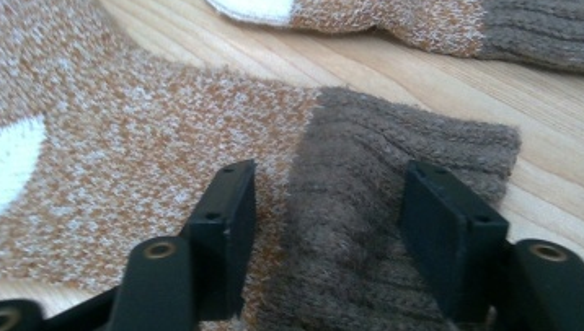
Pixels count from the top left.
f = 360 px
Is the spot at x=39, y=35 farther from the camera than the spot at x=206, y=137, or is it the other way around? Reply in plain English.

I'd go with the spot at x=39, y=35.

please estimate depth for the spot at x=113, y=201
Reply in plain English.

It's about 96 mm away.

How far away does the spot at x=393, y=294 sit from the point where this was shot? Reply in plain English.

The depth is 86 mm.

